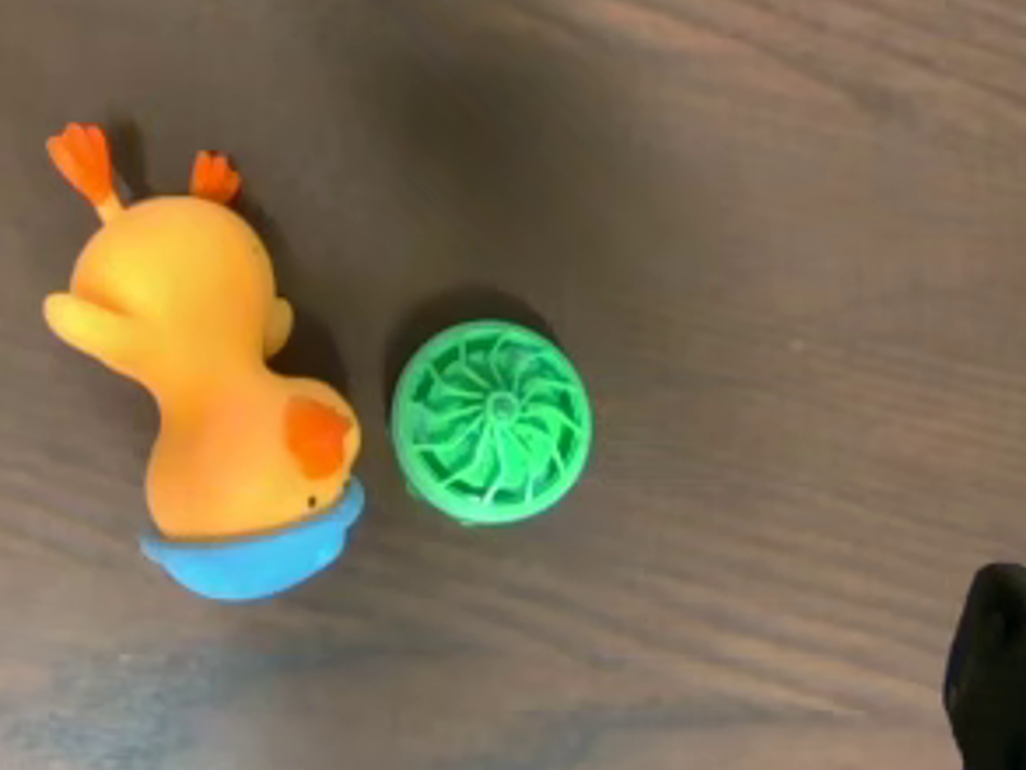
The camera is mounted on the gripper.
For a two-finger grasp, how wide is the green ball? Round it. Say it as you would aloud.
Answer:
Five centimetres.
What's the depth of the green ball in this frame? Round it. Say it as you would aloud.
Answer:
Twenty-nine centimetres.
